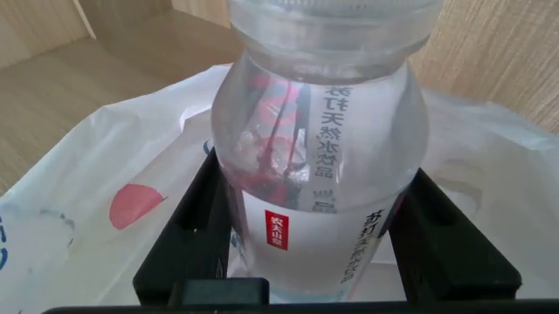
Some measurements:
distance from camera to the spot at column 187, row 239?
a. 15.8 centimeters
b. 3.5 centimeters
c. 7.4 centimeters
c
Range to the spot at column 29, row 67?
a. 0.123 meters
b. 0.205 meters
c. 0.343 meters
c
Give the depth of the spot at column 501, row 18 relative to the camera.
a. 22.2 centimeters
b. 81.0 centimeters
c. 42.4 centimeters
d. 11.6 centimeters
a
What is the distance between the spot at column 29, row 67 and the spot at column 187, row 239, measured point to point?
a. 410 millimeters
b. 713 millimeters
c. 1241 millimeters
a
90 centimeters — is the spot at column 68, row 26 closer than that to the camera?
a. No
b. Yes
b
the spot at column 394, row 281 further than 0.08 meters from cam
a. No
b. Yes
b
